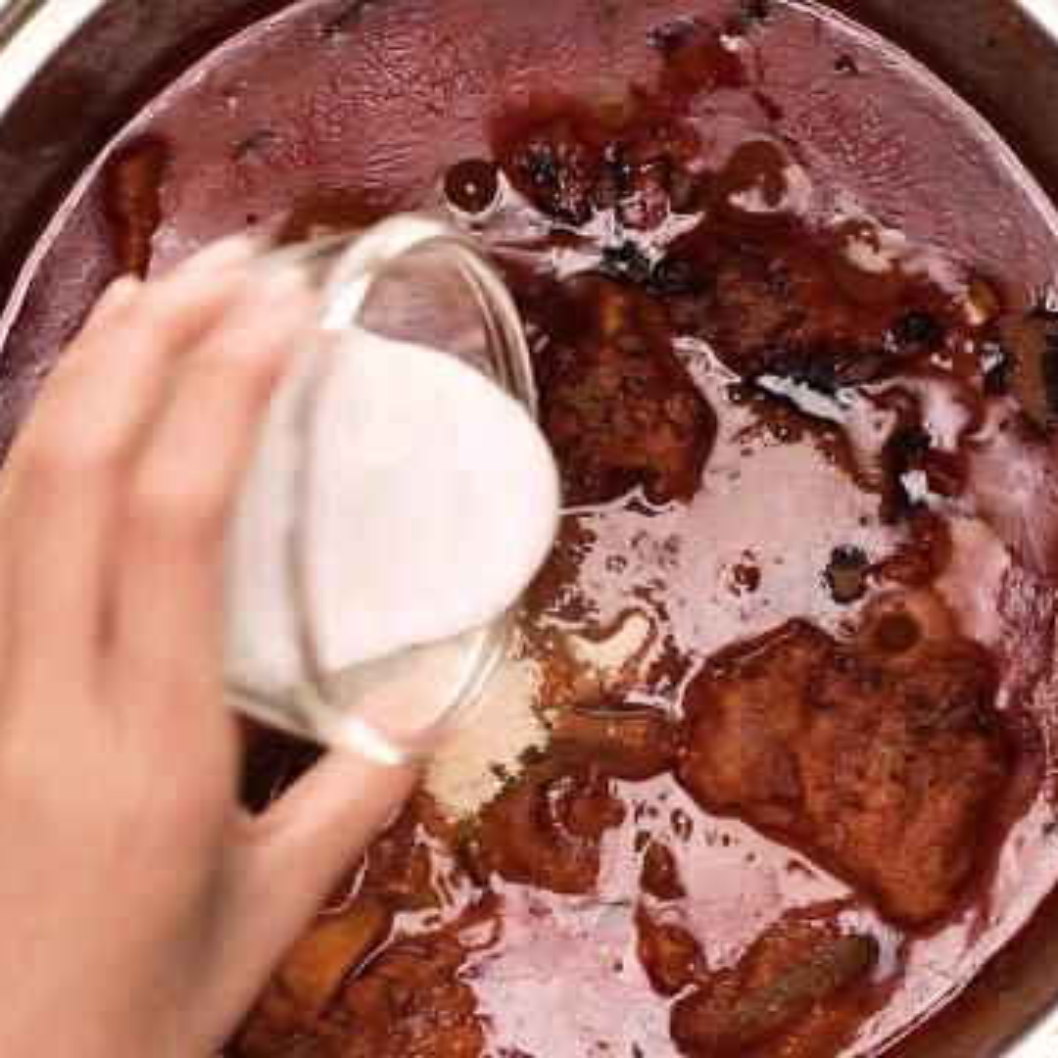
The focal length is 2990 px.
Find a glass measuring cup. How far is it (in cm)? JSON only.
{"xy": [286, 498], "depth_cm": 38.8}
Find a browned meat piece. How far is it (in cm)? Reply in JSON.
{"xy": [853, 756], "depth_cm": 48.3}
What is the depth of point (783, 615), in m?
0.49
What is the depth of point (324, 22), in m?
0.50
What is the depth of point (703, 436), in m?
0.49
